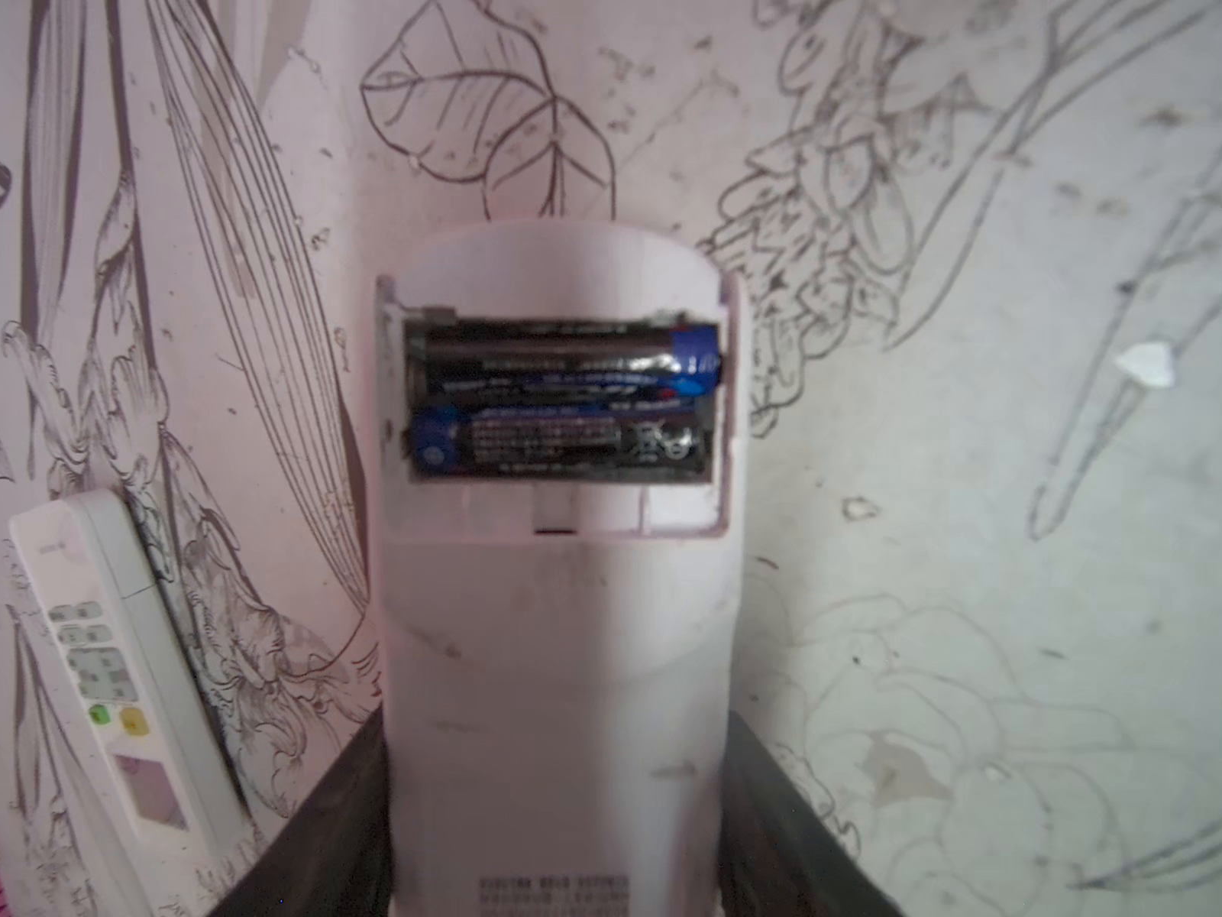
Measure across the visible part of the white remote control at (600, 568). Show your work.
Real span: about 5.4 cm
Edge pixels: (375, 568), (742, 569)
Span in pixels = sqrt((742 - 375)^2 + (569 - 568)^2) = 367 px
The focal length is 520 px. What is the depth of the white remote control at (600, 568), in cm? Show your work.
Depth = focal length * real span / span in pixels = 520 * 5.4 / 367 = 7.7 cm
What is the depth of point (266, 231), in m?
0.12
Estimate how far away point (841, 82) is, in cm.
7.1
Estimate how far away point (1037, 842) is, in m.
0.08
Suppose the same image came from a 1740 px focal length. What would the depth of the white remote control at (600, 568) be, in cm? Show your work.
Depth = focal length * real span / span in pixels = 1740 * 5.4 / 367 = 25.6 cm
